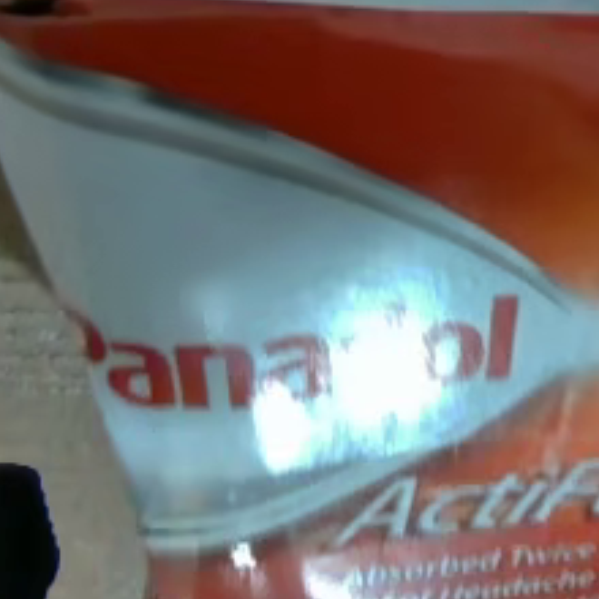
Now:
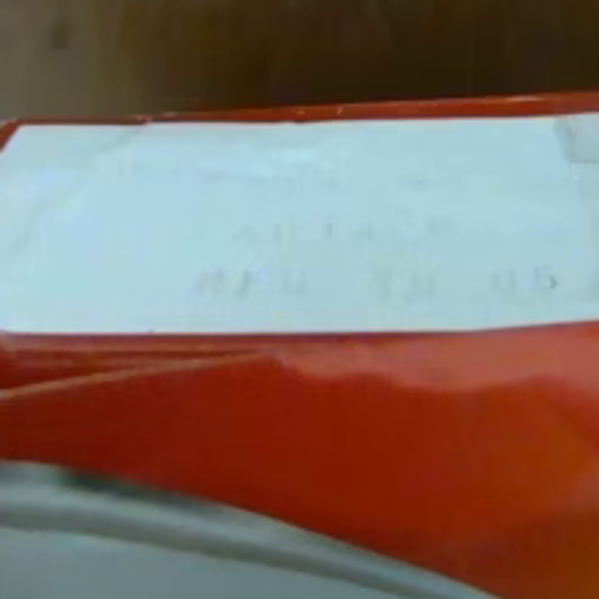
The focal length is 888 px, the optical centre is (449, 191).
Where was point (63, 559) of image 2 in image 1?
moved
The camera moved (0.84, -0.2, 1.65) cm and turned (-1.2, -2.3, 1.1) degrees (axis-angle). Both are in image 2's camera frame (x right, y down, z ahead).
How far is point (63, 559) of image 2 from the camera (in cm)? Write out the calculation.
In image 1: it moved, so can't triangulate
Depth ≈ 5.4 cm
